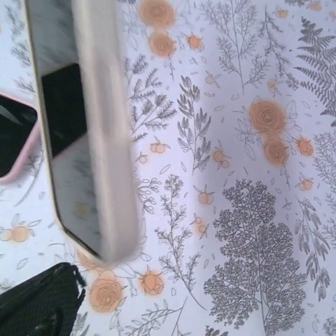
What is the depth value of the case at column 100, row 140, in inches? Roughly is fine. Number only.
4
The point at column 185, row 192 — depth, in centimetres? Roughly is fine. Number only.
30
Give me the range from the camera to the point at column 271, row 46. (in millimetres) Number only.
356
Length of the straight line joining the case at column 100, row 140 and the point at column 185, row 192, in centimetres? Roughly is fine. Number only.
21
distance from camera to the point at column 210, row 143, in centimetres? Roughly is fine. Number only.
31
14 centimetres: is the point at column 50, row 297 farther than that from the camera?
nope
